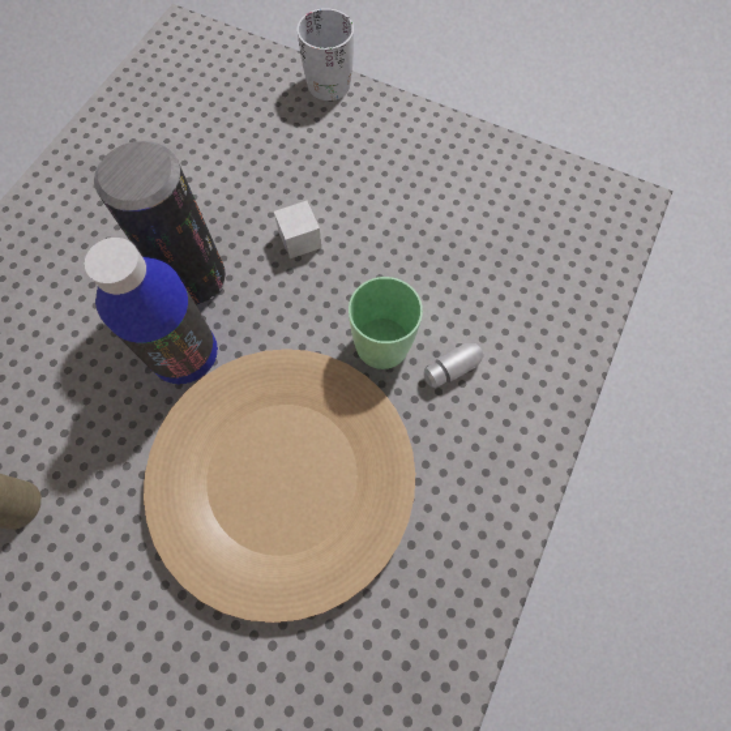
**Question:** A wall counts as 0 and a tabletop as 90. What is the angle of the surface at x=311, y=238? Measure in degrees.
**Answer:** 1 deg

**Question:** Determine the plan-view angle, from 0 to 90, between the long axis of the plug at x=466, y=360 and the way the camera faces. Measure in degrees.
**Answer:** 58 deg

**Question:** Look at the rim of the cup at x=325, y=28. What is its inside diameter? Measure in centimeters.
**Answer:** 5 cm

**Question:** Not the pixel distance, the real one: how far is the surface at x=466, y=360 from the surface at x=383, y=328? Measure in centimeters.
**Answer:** 7 cm

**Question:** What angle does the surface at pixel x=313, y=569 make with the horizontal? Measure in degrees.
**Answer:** 17 deg

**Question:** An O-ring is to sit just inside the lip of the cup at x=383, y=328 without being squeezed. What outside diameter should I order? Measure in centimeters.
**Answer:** 5 cm

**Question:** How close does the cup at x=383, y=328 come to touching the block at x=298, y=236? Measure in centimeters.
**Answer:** 8 cm

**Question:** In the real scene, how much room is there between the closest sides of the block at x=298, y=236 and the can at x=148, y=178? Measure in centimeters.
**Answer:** 5 cm

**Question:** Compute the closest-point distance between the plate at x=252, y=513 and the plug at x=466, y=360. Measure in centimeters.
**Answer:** 3 cm

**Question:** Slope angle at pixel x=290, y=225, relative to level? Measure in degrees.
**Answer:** 0 deg

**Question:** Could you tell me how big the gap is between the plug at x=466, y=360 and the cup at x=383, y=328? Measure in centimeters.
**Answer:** 2 cm

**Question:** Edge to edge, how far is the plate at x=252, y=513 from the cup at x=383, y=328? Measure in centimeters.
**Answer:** 1 cm

